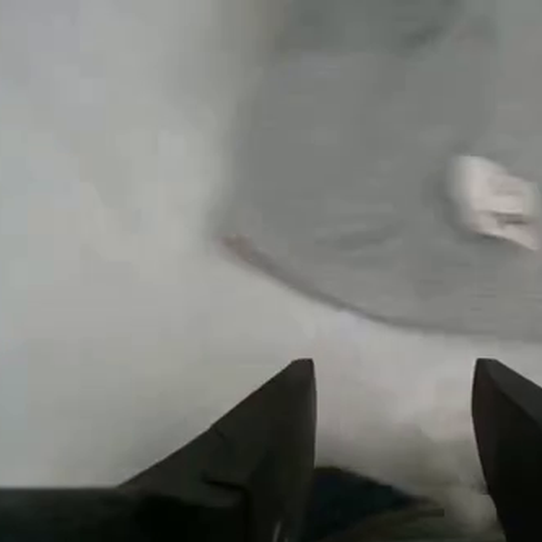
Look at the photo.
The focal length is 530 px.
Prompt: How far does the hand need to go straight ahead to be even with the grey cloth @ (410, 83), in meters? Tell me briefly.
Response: I'd say 0.173 m.

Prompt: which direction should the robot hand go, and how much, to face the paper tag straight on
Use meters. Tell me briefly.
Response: Adjust 0.062 m right and 0.011 m up.

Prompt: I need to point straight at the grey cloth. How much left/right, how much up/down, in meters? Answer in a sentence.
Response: Move 0.022 m right and 0.062 m up to align with the grey cloth.

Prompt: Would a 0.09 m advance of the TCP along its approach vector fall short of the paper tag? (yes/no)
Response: yes

